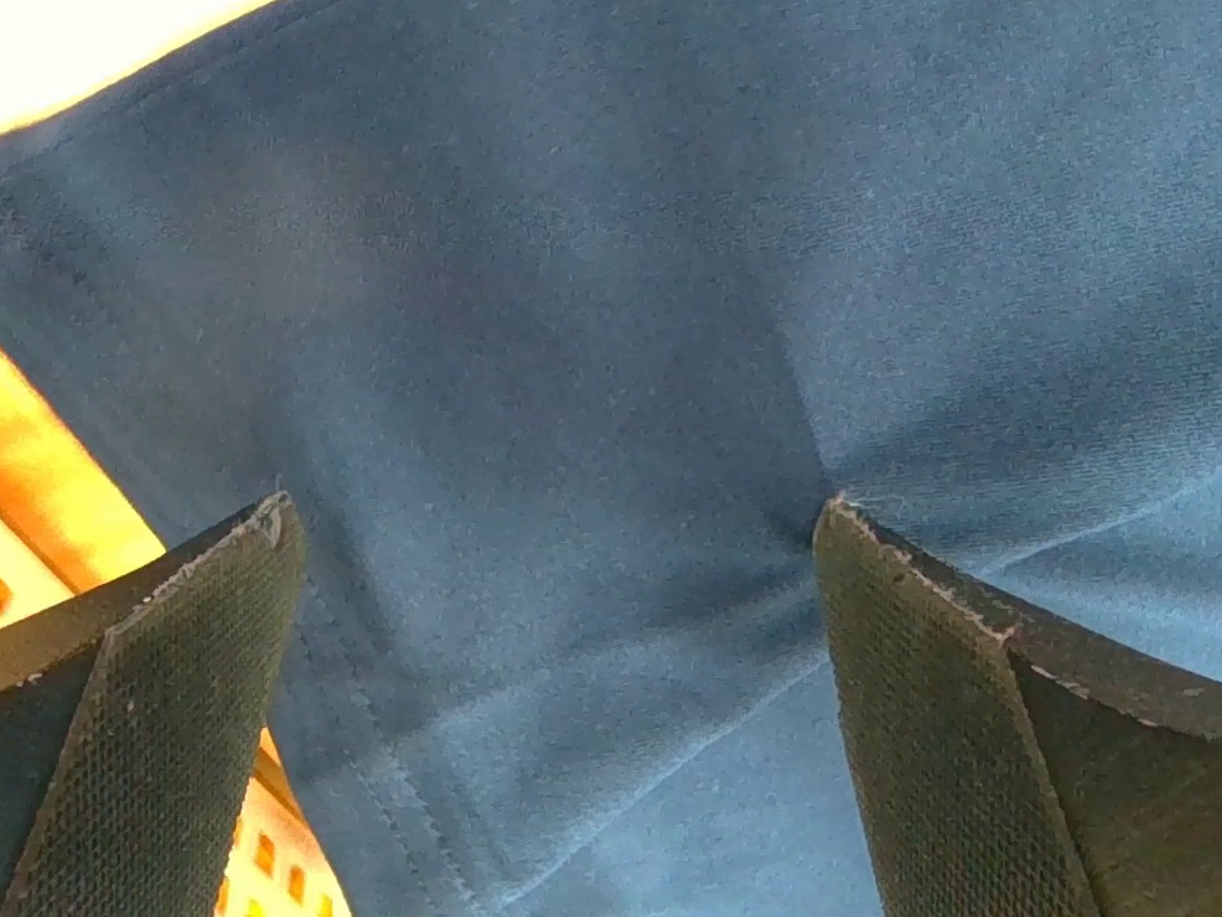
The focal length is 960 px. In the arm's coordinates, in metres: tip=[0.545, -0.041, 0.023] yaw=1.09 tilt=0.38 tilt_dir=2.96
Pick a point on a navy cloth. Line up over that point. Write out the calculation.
Navy cloth: pixel (769, 185)
Spot straight below the gripper: (556, 500)
Error right in the image ≈ 0.027 m
Error up in the image ≈ 0.054 m
Image right, in the arm's axes = (cos(yaw), sin(yaw)) = (cos(1.09), sin(1.09)) = (0.462, 0.887)
Image up, in the arm's axes = (-sin(yaw), cos(yaw)) = (-0.887, 0.462)
Move = error right × image right + error up × image up = 0.027 × (0.462, 0.887) + 0.054 × (-0.887, 0.462) = (-0.035, 0.049) m
Goal = tip + move = (0.545, -0.041) + (-0.035, 0.049) = (0.510, 0.008) m
Length of the move = √((-0.035)² + 0.049²) = 0.060 m
Lined up to begin with (within 0.02 m)? 0.060 ≥ 0.02, so no
